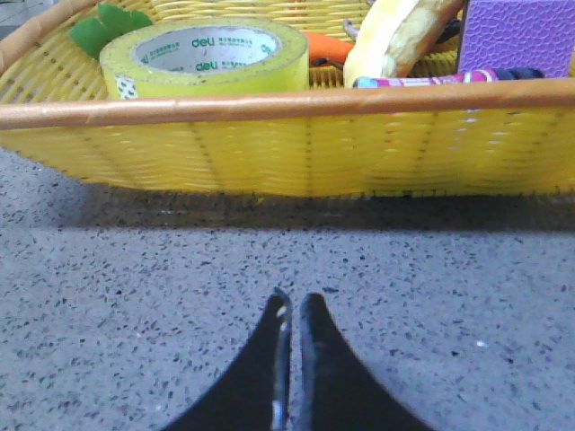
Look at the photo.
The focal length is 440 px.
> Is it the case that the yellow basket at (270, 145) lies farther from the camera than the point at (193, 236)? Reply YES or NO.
NO
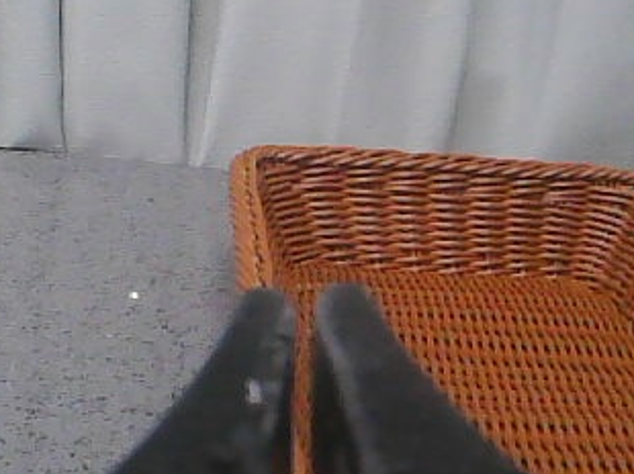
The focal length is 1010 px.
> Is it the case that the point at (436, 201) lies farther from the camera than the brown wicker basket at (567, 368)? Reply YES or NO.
YES
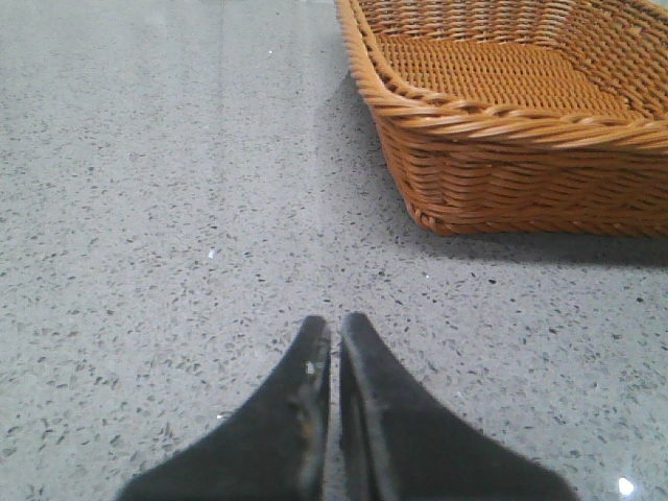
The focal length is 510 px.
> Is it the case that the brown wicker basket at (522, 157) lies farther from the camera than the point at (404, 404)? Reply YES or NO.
YES
